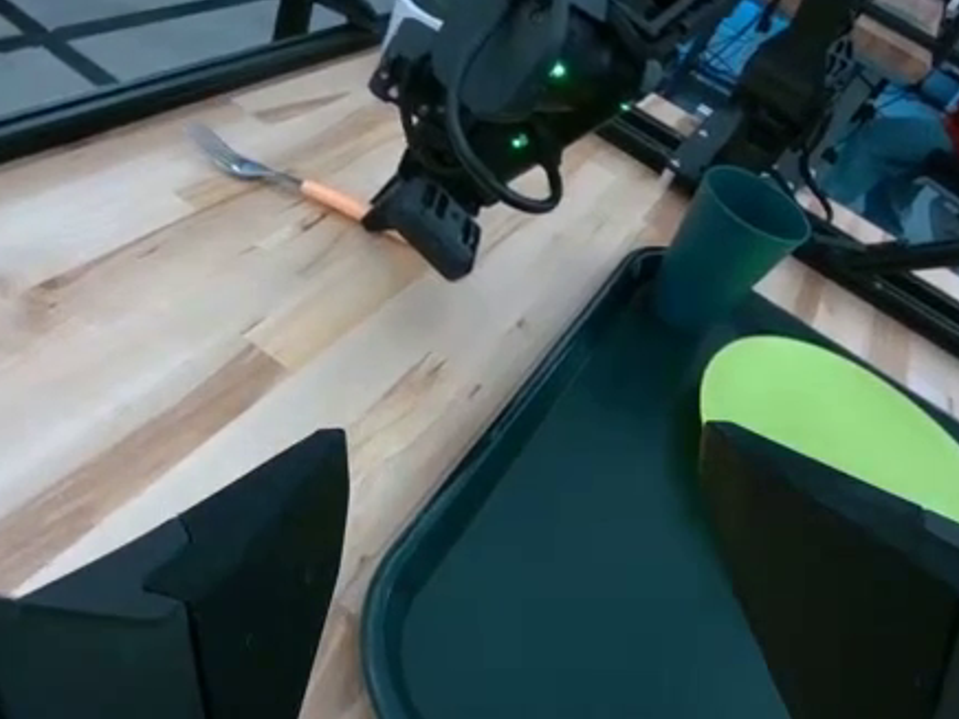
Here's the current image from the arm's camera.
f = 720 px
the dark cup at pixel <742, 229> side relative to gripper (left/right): right
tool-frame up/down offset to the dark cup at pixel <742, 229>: 41 mm down
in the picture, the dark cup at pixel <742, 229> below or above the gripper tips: above
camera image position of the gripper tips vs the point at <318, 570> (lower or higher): higher
